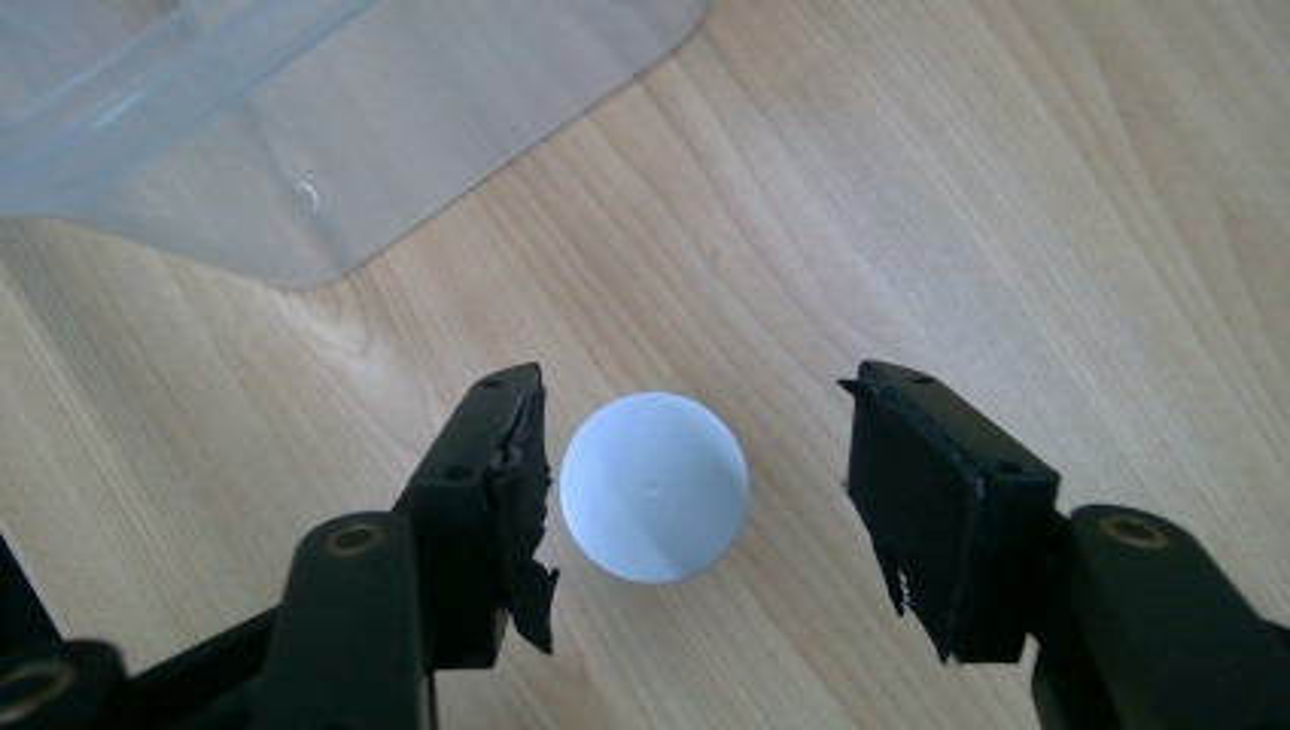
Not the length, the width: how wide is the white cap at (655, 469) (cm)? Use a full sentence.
Edge to edge, the white cap at (655, 469) spans 4 cm.

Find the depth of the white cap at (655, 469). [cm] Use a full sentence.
The white cap at (655, 469) is at a depth of 14 cm.

